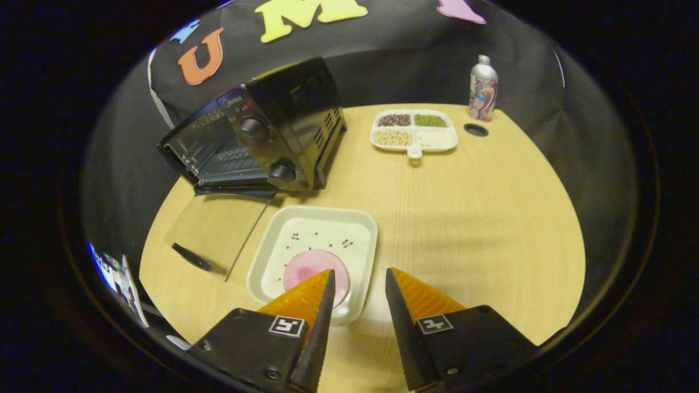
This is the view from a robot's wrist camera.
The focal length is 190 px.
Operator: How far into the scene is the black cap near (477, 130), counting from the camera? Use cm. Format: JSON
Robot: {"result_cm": 28.3}
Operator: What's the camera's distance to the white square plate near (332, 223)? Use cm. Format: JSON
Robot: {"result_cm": 23.4}
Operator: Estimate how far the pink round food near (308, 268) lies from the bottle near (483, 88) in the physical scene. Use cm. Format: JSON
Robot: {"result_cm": 47.7}
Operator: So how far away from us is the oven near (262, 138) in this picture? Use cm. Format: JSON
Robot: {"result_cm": 17.6}
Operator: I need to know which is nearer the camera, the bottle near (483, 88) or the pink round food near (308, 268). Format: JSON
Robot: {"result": "pink round food"}
